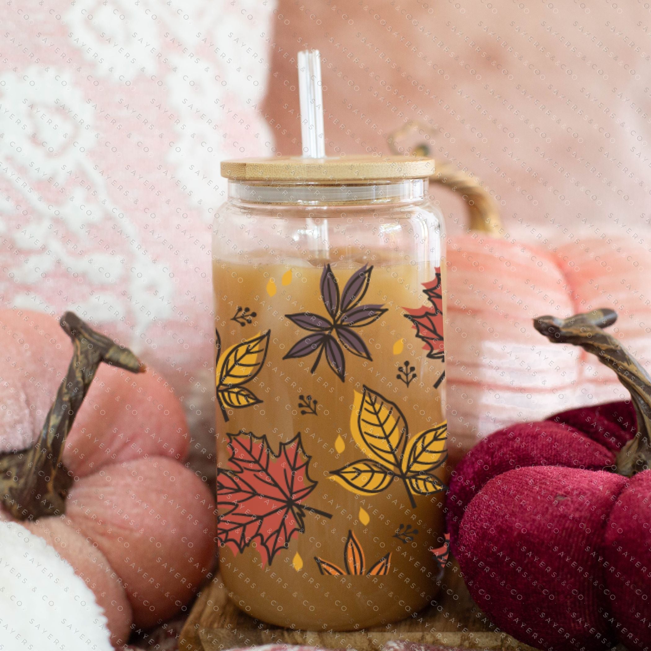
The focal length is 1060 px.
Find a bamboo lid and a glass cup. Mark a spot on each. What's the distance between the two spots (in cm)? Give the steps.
Bamboo lid: pixel (327, 169), depth ~ 32.3 cm
Glass cup: pixel (329, 388), depth ~ 34.3 cm
Offset in the image plane ~ 6.8 cm
Depth offset = 34.3 - 32.3 = 2.0 cm
Distance = sqrt(offset in the image plane**2 + depth offset**2) = sqrt(6.8**2 + 2.0**2) = 7.1 cm
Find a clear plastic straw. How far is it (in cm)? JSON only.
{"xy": [311, 104], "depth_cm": 36.1}
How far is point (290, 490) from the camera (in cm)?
35.0
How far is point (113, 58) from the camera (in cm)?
41.0
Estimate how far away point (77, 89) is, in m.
0.404
